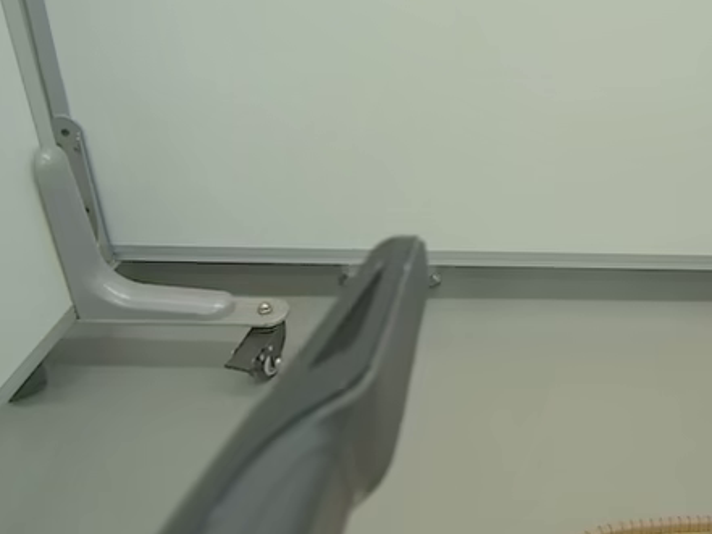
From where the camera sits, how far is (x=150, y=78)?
2.967ft

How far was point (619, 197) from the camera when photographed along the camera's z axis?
884 mm

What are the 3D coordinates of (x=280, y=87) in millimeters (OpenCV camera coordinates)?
(-79, -194, 885)

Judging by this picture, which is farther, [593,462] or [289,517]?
[593,462]

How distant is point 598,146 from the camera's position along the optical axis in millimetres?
856

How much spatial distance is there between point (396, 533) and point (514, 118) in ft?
1.45

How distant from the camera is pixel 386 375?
8.9cm

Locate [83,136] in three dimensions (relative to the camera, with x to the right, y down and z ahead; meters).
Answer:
(-0.291, -0.146, 0.953)

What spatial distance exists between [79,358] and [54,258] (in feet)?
0.46

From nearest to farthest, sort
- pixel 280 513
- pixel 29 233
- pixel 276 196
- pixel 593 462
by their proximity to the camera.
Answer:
pixel 280 513
pixel 593 462
pixel 29 233
pixel 276 196

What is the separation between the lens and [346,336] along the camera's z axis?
92 mm

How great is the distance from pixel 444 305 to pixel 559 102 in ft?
0.99

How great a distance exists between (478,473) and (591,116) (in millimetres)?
398

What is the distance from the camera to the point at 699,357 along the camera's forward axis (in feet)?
2.84

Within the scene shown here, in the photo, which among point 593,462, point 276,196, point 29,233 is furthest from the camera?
point 276,196

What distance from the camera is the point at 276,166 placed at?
93.7 cm

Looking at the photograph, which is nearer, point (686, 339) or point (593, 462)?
point (593, 462)

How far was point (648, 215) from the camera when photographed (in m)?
0.89

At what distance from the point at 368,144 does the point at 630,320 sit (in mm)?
382

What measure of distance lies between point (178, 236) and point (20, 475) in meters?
0.30

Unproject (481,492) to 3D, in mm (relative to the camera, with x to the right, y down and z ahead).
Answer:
(117, 211, 745)

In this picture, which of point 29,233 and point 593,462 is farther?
point 29,233

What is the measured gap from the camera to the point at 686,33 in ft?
2.53
